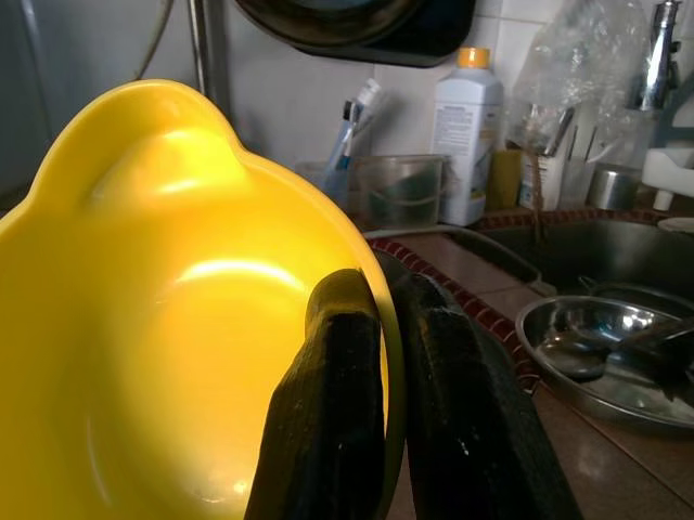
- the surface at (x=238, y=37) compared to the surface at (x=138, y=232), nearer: the surface at (x=138, y=232)
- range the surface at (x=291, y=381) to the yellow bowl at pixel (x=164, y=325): 0.094 m
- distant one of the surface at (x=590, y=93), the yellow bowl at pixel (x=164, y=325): the surface at (x=590, y=93)
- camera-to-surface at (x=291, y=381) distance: 0.067 m
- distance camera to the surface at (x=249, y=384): 0.134 m
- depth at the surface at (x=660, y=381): 0.310 m
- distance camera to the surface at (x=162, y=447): 0.134 m
